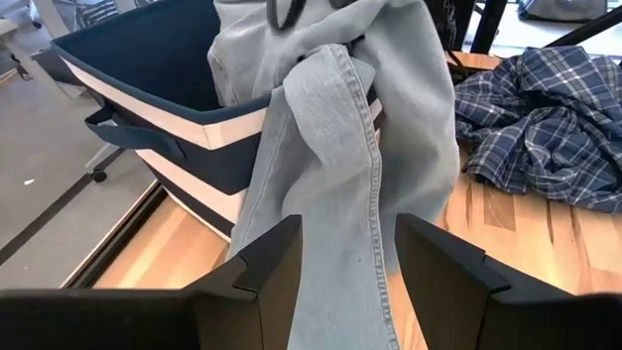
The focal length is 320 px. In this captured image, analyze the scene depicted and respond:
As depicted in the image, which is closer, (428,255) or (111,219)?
(428,255)

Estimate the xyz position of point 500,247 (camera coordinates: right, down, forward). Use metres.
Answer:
(0.281, 0.107, 0.470)

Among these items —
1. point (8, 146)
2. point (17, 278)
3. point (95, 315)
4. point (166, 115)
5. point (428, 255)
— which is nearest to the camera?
point (95, 315)

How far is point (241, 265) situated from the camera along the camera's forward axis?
0.070 metres

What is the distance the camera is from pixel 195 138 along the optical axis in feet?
0.889

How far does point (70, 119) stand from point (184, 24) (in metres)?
2.456

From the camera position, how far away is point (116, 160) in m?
2.014

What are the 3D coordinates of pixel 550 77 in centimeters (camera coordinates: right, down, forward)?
(37.8, -15.4, 50.0)

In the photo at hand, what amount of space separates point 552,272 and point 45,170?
252.7 centimetres

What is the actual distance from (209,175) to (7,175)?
2.430 metres

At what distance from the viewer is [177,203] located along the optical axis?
1.799 feet

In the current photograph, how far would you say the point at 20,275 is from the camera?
151.3cm

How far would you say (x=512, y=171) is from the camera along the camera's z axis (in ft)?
1.667

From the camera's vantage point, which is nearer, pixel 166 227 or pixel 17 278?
pixel 166 227

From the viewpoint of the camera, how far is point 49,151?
210.5 cm

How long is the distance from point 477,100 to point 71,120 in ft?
8.898

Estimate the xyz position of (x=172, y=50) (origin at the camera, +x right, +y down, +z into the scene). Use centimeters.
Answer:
(-19.6, -17.6, 45.2)

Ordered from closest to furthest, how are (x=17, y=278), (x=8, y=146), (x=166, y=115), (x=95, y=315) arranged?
(x=95, y=315), (x=166, y=115), (x=17, y=278), (x=8, y=146)

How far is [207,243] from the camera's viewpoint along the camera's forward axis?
49.3 cm

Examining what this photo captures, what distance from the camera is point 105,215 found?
171.2 centimetres

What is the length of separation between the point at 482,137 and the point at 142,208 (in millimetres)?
569

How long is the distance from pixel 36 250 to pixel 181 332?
6.888 feet

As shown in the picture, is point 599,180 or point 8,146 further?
point 8,146
